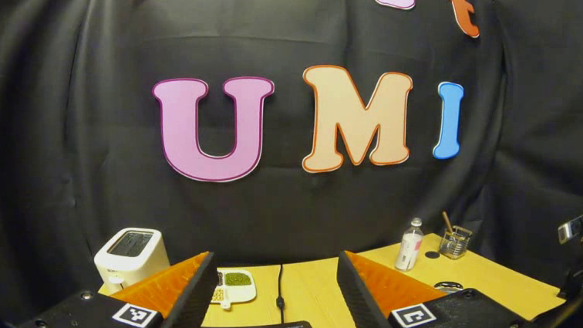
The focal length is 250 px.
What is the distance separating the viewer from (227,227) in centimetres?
62.1

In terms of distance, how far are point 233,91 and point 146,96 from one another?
229 mm

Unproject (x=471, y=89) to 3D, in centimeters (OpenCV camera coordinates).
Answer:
(70.2, -30.6, 72.2)

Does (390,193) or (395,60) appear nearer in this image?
(395,60)

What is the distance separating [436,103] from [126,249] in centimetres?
97.1

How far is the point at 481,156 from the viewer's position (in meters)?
0.785

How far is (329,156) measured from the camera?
24.55 inches

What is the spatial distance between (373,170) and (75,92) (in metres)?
0.888

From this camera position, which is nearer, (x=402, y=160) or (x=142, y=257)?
(x=142, y=257)

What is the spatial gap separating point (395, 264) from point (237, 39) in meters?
0.806

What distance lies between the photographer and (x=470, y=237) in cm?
58.8

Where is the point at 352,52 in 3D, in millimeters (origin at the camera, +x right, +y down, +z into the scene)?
(169, -336, 584)

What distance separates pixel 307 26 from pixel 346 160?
417 millimetres

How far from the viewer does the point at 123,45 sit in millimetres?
478

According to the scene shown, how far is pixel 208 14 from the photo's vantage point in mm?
502

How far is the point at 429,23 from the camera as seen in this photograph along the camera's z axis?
2.033ft

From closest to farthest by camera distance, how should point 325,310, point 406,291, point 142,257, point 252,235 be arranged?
1. point 406,291
2. point 142,257
3. point 325,310
4. point 252,235

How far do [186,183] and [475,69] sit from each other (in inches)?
44.19

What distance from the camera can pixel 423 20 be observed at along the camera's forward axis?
0.612 m

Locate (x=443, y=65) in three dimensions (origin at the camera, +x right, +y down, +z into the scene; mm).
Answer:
(531, -366, 665)

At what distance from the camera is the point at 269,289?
0.544 meters

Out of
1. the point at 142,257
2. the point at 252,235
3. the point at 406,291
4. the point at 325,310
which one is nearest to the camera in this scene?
the point at 406,291

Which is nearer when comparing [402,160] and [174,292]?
[174,292]
